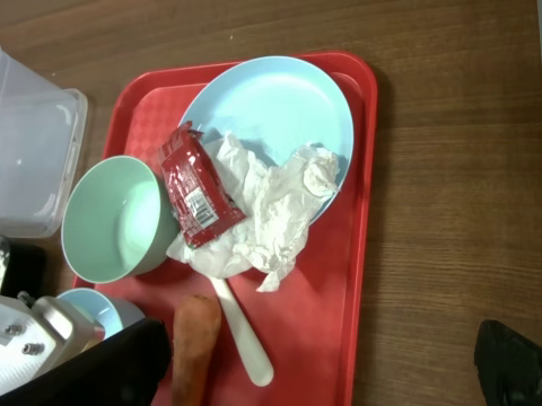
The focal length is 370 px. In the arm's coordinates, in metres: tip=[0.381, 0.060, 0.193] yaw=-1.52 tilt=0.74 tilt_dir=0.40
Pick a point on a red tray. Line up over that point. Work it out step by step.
Red tray: pixel (304, 316)
Where the gripper would land: (396, 311)
Error right in the image ≈ -0.075 m
Error up in the image ≈ -0.005 m
Image right, in the arm's axes = (cos(yaw), sin(yaw)) = (cos(-1.52), sin(-1.52)) = (0.051, -0.999)
Image up, in the arm's axes = (-sin(yaw), cos(yaw)) = (0.999, 0.051)
Move = error right × image right + error up × image up = -0.075 × (0.051, -0.999) + (-0.005) × (0.999, 0.051) = (-0.009, 0.075) m
Target = tip + move = (0.381, 0.060) + (-0.009, 0.075) = (0.372, 0.135) m
Length of the move = √((-0.009)² + 0.075²) = 0.076 m
Lined up already (within 0.02 m)? 0.076 ≥ 0.02, so no
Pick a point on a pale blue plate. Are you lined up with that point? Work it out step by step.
Pale blue plate: pixel (273, 100)
Where the gripper would land: (396, 311)
Error right in the image ≈ -0.108 m
Error up in the image ≈ 0.195 m
Image right, in the arm's axes = (cos(yaw), sin(yaw)) = (cos(-1.52), sin(-1.52)) = (0.051, -0.999)
Image up, in the arm's axes = (-sin(yaw), cos(yaw)) = (0.999, 0.051)
Move = error right × image right + error up × image up = -0.108 × (0.051, -0.999) + 0.195 × (0.999, 0.051) = (0.189, 0.118) m
Target = tip + move = (0.381, 0.060) + (0.189, 0.118) = (0.570, 0.178) m
Length of the move = √(0.189² + 0.118²) = 0.223 m
Lined up (within 0.02 m)? 0.223 ≥ 0.02, so no
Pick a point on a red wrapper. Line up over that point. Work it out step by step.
Red wrapper: pixel (208, 212)
Where the gripper would land: (396, 311)
Error right in the image ≈ -0.149 m
Error up in the image ≈ 0.079 m
Image right, in the arm's axes = (cos(yaw), sin(yaw)) = (cos(-1.52), sin(-1.52)) = (0.051, -0.999)
Image up, in the arm's axes = (-sin(yaw), cos(yaw)) = (0.999, 0.051)
Move = error right × image right + error up × image up = -0.149 × (0.051, -0.999) + 0.079 × (0.999, 0.051) = (0.071, 0.153) m
Target = tip + move = (0.381, 0.060) + (0.071, 0.153) = (0.452, 0.213) m
Length of the move = √(0.071² + 0.153²) = 0.169 m
Lined up already (within 0.02 m)? 0.169 ≥ 0.02, so no
